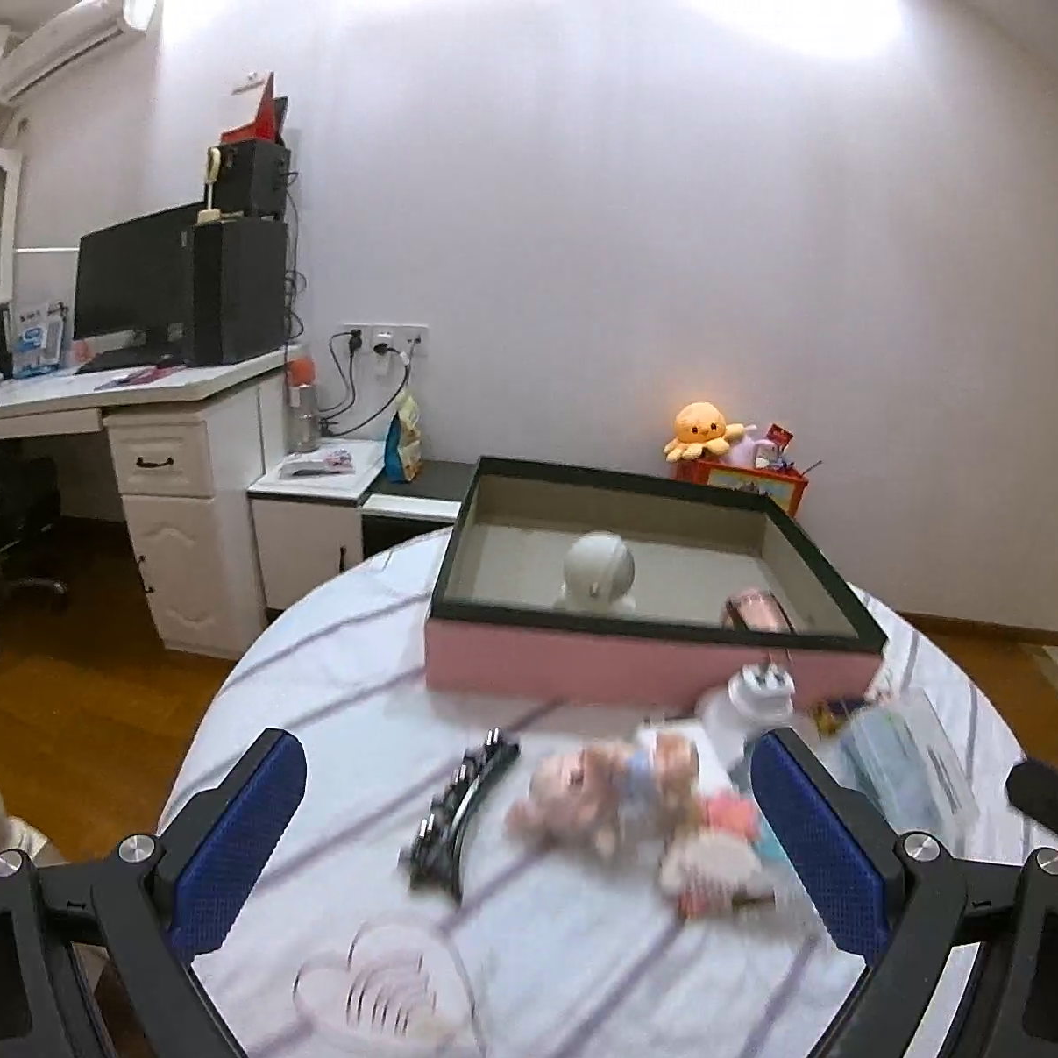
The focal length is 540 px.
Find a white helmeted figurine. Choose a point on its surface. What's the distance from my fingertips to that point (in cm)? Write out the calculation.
Where the fingertips would meet: pixel (522, 717), depth ≈ 13.1 cm
White helmeted figurine: pixel (597, 567), depth ≈ 31.2 cm
Ahead = object depth - fingertip depth = 31.2 - 13.1 = 18.1 cm
Right of the fingertips ≈ 4.3 cm
Down from the fingertips ≈ -4.0 cm
Straight-line distance = √(ahead² + right² + down²) = √(18.1² + 4.3² + (-4.0)²) = 19.0 cm
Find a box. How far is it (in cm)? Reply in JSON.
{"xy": [699, 543], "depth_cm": 49.4}
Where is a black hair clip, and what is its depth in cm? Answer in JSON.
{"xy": [431, 860], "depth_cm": 19.6}
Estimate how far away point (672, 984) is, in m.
0.16
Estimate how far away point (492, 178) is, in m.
1.14
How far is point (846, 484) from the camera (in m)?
1.52
